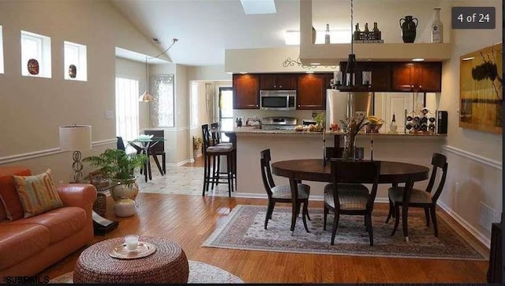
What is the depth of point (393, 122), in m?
5.832
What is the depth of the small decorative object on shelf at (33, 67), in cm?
467.6
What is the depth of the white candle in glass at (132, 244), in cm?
261.5
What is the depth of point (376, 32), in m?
5.492
